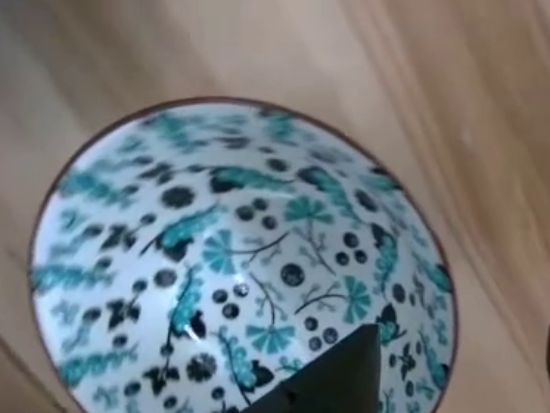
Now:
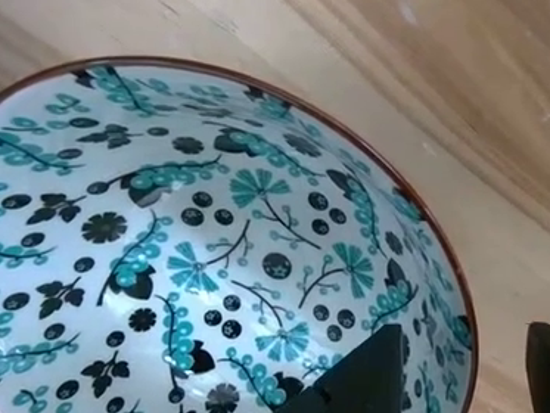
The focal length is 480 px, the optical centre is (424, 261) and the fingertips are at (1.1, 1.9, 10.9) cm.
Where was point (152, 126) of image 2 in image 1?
[266, 145]
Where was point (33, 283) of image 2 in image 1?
[111, 221]
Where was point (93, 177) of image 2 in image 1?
[198, 161]
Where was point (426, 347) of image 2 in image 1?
[397, 378]
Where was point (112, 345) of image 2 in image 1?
[135, 291]
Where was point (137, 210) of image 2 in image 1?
[208, 193]
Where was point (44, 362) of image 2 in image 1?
[86, 287]
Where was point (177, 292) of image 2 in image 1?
[201, 266]
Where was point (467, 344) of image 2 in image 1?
[440, 385]
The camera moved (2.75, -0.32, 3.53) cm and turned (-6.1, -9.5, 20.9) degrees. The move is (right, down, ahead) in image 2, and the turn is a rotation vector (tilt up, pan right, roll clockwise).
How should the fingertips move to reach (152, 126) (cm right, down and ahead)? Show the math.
Match in image 1: (266, 145)
Lens distortion: small
With the camera's turn undone = (266, 145) rotated by (6.1, 9.5, -20.9) degrees = (307, 146)
Parallax in x = 307 - 152 = 155 px
Pixels from centre = 307 - 424 = -117 px
Depth = (focal length · move right - pixels from centre · move ahead) / parallax = (480 · 2.75 - (-117) · 3.53) / 155 = (1320 - (-413.01)) / 155 = 1733.01 / 155 = 11.2 cm
Right of the camera = (x - centre x) · depth / focal length = (152 - 424) · 11.2 / 480 = -6.3 cm
Down from the camera = (y - centre y) · depth / focal length = (126 - 261) · 11.2 / 480 = -3.1 cm
From the fingertips = (right, down, depth) - fingertips = (-6.3, -3.1, 11.2) - (1.1, 1.9, 10.9) = (-7.4, -5.0, 0.3) cm
Between the fingers? no
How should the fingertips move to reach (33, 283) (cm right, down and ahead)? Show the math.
Match in image 1: (111, 221)
Lens distortion: small
With the camera's turn undone = (111, 221) rotated by (6.1, 9.5, -20.9) degrees = (209, 267)
Parallax in x = 209 - 33 = 176 px
Pixels from centre = 209 - 424 = -215 px
Depth = (focal length · move right - pixels from centre · move ahead) / parallax = (480 · 2.75 - (-215) · 3.53) / 176 = (1320 - (-758.95)) / 176 = 2078.95 / 176 = 11.8 cm
Right of the camera ≈ -9.8 cm
Down from the camera ≈ 0.6 cm
From the fingertips = (right, down, depth) - fingertips = (-9.8, 0.6, 11.8) - (1.1, 1.9, 10.9) = (-10.9, -1.3, 0.9) cm
Between the fingers? no
